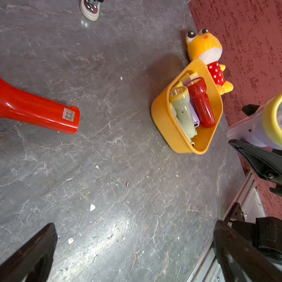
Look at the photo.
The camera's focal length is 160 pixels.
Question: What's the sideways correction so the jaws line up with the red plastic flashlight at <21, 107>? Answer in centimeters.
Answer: Approximately 13.5 cm left.

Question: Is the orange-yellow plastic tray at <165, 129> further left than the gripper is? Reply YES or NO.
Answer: NO

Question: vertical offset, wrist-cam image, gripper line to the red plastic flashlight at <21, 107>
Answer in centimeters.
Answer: Moving 3.5 cm up aligns it.

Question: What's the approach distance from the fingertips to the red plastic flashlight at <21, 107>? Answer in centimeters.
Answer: Around 12.1 cm to go.

